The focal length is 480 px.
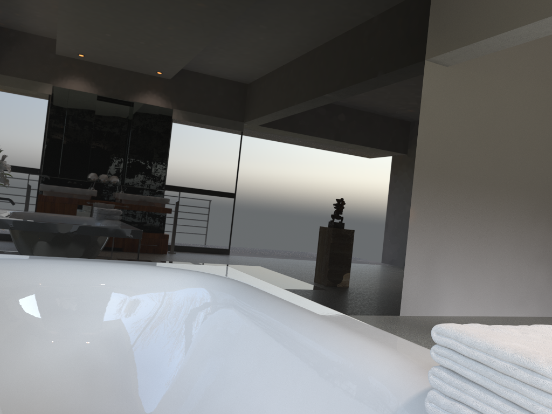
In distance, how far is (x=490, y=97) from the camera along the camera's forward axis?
4.69 metres

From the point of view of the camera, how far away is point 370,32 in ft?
13.3

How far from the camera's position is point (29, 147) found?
2970 mm

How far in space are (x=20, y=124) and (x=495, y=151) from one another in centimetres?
415

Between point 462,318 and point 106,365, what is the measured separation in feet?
11.8

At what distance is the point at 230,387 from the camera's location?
143 centimetres

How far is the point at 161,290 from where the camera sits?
75.7 inches

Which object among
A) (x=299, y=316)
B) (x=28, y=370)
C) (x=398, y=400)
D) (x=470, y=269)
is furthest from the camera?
(x=470, y=269)

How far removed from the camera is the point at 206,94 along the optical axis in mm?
3452

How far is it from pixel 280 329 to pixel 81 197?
2196mm

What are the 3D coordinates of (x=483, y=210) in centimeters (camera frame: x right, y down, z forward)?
(204, 8, 468)

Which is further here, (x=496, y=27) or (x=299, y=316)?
(x=496, y=27)

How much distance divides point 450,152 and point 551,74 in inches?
65.7

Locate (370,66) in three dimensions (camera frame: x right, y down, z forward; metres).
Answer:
(0.80, -1.16, 4.06)

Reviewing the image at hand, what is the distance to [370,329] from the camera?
1.24 metres

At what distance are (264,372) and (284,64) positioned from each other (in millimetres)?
2848

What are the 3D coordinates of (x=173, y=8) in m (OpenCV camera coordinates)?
(-0.72, -1.35, 3.34)

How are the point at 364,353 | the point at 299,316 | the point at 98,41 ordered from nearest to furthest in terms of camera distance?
the point at 364,353 < the point at 299,316 < the point at 98,41

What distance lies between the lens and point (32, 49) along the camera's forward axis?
2.97 metres

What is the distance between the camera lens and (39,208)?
118 inches

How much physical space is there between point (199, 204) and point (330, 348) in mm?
2427

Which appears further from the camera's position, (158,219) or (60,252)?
(158,219)

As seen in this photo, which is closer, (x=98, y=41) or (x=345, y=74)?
(x=98, y=41)
